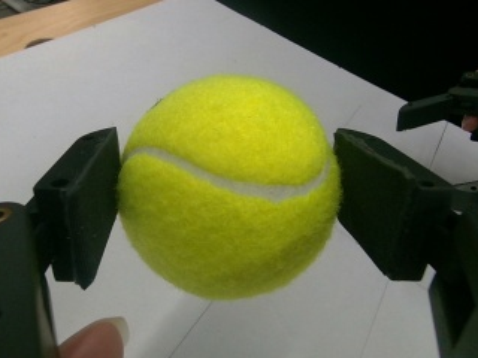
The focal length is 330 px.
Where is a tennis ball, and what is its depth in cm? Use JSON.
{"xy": [229, 187], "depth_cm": 6.5}
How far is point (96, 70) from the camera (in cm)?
32.9
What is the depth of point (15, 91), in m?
0.288
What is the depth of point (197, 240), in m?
0.069
